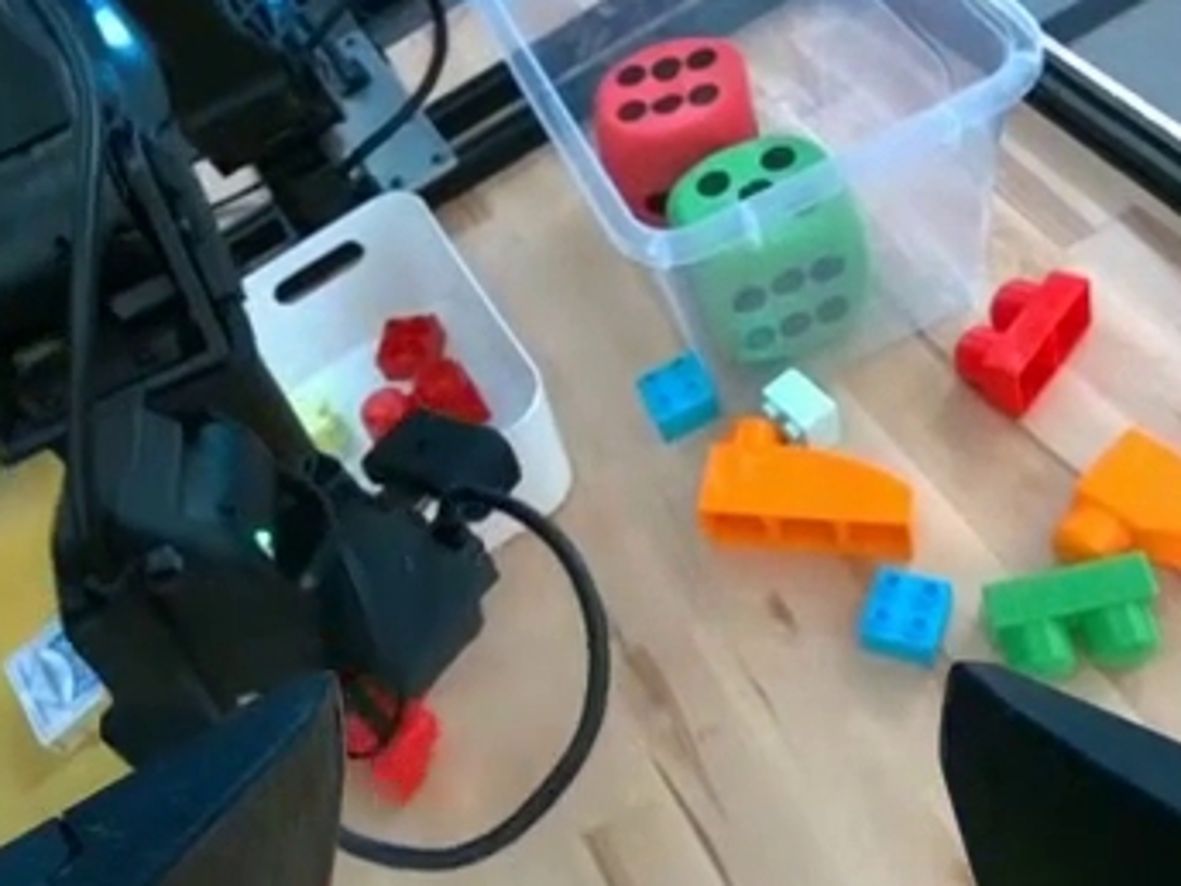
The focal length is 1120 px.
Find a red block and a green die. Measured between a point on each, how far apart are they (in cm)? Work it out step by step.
Red block: at (1014, 355), depth ≈ 50.2 cm
Green die: at (777, 290), depth ≈ 49.7 cm
Offset in the image plane ≈ 11.2 cm
Depth offset = 50.2 - 49.7 = 0.5 cm
Total distance = √(offset in the image plane² + depth offset²) = √(11.2² + 0.5²) = 11.2 cm
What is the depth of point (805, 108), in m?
0.664
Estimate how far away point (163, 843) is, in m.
0.070
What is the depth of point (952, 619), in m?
0.483
